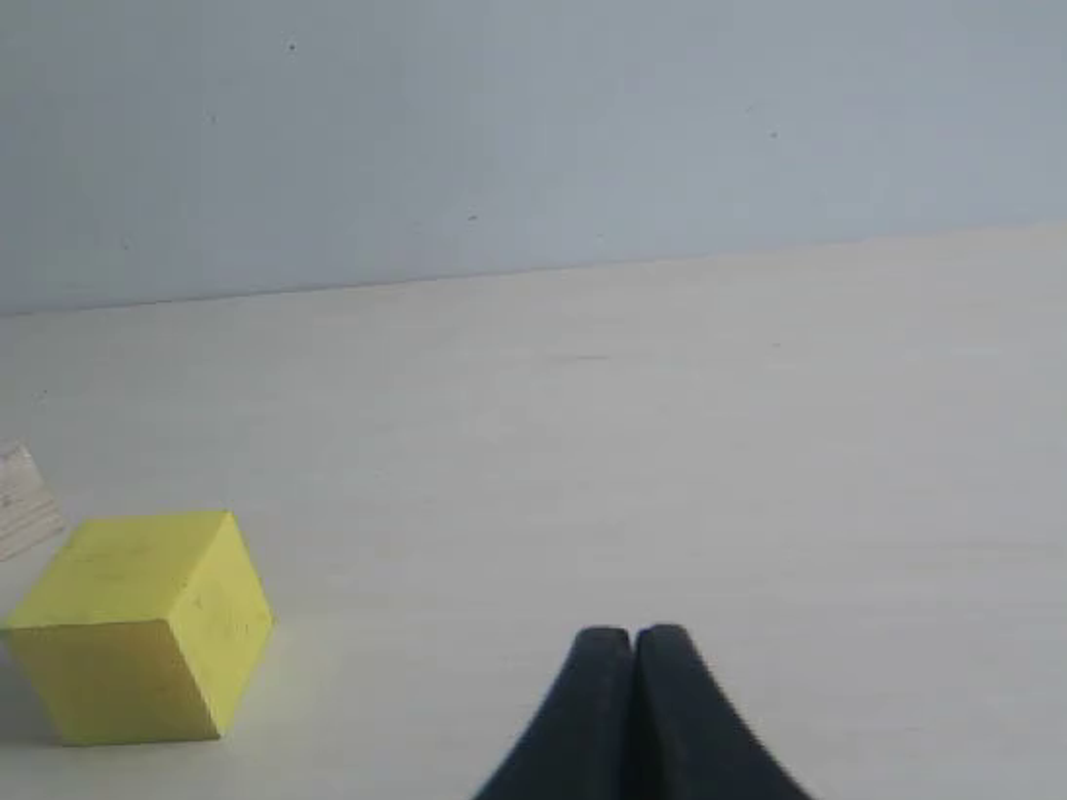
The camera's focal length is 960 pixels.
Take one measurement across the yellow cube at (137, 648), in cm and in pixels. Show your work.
True span ≈ 8.4 cm
Opposite edges: (130, 515), (142, 743)
Span in pixels = √((142 - 130)² + (743 - 515)²) = 228 px
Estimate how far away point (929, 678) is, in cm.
33.9
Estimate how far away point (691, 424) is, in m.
0.493
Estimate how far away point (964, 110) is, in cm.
61.6
